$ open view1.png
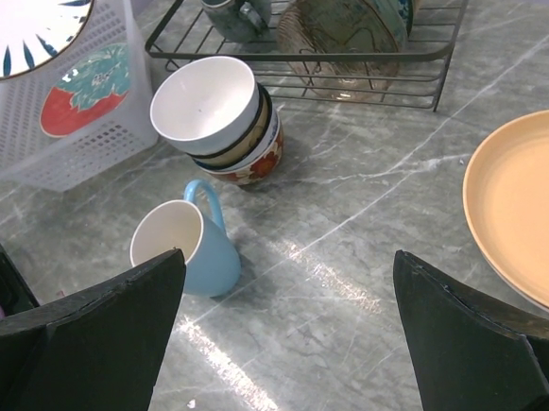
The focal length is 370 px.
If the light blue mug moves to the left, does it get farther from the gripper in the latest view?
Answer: yes
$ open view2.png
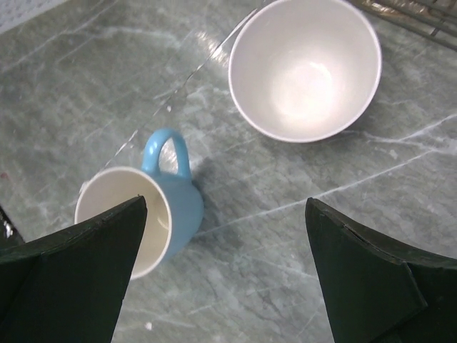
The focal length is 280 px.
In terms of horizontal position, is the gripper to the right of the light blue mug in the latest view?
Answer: yes
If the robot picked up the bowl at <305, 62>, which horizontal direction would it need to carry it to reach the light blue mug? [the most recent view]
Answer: left
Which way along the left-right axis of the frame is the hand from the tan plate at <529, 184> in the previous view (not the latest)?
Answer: left
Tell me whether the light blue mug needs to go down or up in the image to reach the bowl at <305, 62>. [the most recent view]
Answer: up
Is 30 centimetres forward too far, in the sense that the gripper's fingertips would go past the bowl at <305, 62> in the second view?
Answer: yes
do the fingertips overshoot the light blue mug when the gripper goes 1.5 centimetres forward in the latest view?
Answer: no
